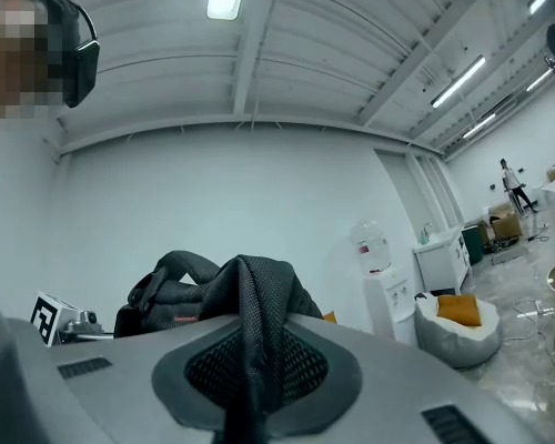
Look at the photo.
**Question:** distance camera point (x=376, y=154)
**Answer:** It's roughly 8.1 feet from the lens.

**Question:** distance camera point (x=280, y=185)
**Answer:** It's roughly 5.3 feet from the lens.

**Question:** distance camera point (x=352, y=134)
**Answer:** It's roughly 8.0 feet from the lens.

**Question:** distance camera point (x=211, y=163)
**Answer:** It's roughly 4.8 feet from the lens.

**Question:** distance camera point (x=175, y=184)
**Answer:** It's roughly 4.2 feet from the lens.

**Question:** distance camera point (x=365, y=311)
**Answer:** It's roughly 4.7 feet from the lens.

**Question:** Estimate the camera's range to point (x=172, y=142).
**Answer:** It's about 4.6 feet away.

